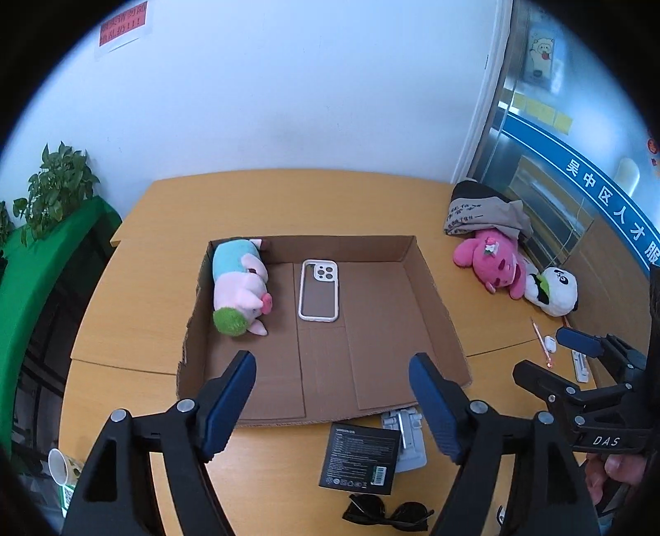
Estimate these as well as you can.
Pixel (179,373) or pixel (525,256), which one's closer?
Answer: Pixel (179,373).
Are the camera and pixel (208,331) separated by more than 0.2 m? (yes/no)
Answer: Yes.
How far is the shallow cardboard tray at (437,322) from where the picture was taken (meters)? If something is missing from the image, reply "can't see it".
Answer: About 0.434 m.
